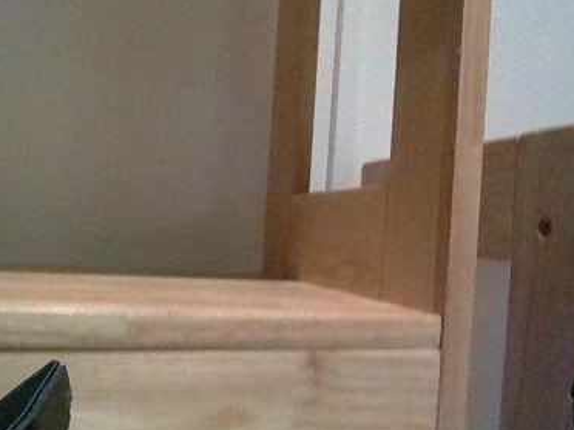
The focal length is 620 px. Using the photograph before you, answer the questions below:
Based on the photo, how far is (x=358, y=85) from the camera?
609mm

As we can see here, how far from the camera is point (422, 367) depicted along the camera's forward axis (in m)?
0.308

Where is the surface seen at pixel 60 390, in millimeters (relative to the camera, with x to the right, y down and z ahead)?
(-36, 28, 95)

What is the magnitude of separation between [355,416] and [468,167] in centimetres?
13.7

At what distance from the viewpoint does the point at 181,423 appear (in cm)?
26.7

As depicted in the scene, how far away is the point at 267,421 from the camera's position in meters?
0.280

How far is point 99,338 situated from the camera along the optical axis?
0.841 feet

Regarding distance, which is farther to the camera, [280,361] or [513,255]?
[513,255]

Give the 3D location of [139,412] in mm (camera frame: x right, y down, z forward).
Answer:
(-64, 86, 261)

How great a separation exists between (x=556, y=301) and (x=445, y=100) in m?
0.141

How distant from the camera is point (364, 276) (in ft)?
1.290

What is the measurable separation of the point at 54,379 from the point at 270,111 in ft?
1.765

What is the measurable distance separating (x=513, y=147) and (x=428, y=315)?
153mm

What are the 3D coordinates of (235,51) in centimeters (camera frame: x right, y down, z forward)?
(-5.0, -15.8, 60.2)

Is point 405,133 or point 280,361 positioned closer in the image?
point 280,361

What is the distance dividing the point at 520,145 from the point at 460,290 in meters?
0.135

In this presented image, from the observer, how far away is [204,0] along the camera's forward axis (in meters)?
0.592

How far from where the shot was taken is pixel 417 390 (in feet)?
1.008

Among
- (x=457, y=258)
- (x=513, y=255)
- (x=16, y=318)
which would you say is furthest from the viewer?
(x=513, y=255)

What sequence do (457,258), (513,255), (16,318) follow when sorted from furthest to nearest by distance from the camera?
(513,255)
(457,258)
(16,318)

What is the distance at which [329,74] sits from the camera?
0.560 meters

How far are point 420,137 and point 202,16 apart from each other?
0.329 m
